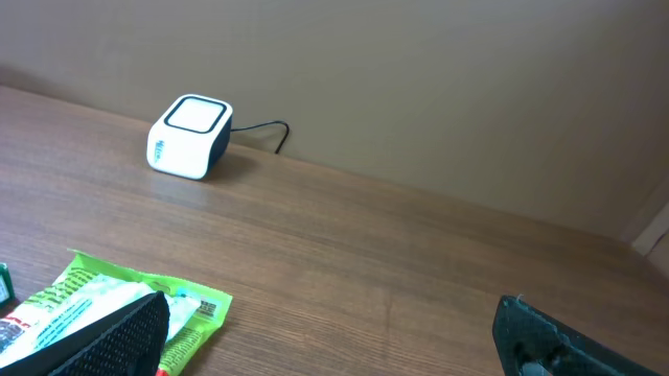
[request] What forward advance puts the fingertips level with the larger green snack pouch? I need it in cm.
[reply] 10.4
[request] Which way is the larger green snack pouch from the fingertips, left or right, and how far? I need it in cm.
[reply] 18.6 to the left
